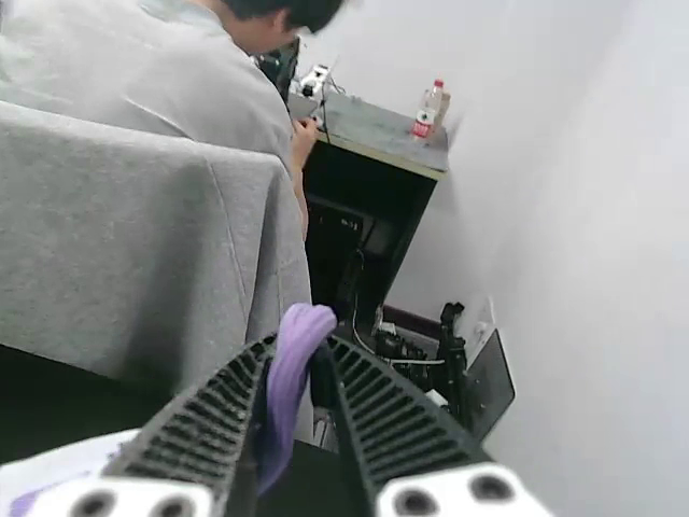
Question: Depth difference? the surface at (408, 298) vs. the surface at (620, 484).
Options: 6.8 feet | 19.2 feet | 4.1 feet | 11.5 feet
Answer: 4.1 feet

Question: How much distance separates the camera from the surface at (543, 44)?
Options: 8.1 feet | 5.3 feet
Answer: 5.3 feet

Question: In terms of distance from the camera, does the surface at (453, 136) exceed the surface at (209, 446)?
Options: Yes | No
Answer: Yes

